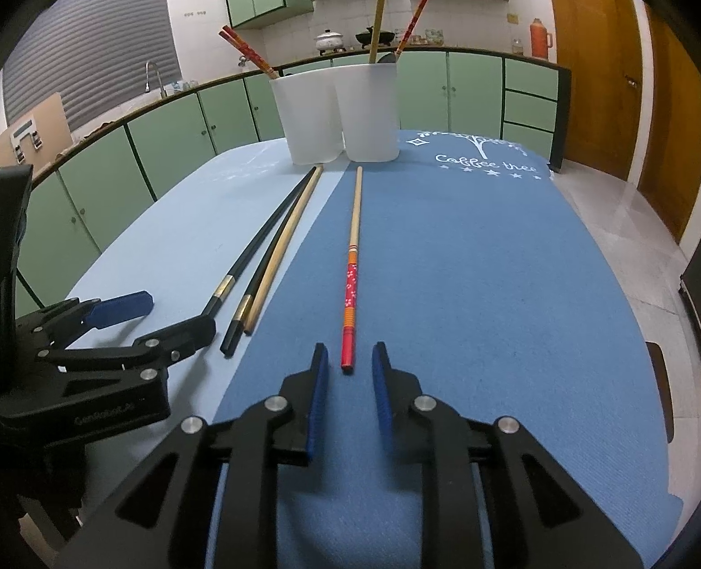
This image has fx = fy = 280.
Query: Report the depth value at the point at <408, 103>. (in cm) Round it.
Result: It's about 157 cm away.
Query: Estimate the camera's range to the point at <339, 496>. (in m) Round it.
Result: Roughly 0.08 m from the viewpoint.
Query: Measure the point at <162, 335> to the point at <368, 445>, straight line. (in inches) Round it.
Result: It's about 4 in.
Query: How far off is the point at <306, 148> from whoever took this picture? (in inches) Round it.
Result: It's roughly 12 in from the lens.
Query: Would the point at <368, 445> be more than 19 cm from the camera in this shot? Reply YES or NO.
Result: NO.
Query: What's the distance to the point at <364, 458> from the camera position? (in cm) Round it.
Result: 9 cm or so.
